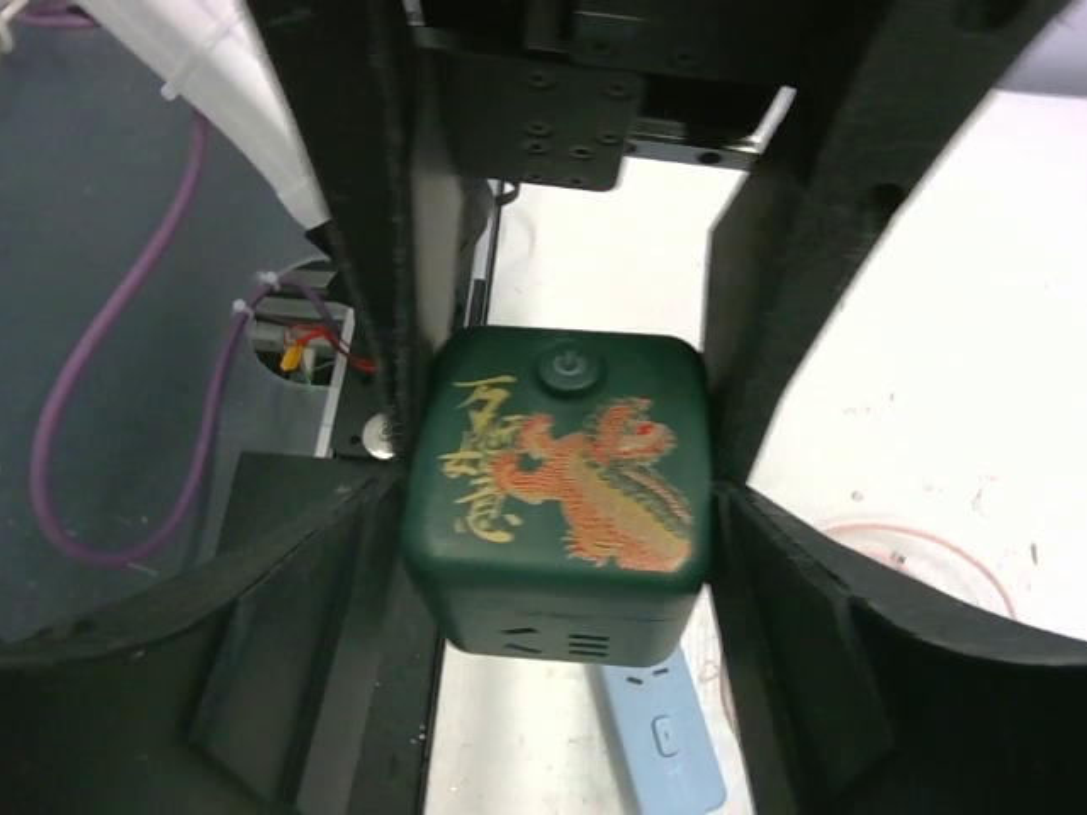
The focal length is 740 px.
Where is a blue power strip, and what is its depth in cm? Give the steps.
Location: (656, 712)
Edges: (622, 750), (705, 725)
Apparent span = √((705 - 622)² + (750 - 725)²) = 87 px
Real span ≈ 4.3 cm
Distance from the camera = focal length · real span / apparent span = 740 · 4.3 / 87 = 36.6 cm
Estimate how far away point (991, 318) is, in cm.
51.1
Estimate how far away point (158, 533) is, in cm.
42.1
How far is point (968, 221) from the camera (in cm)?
54.7
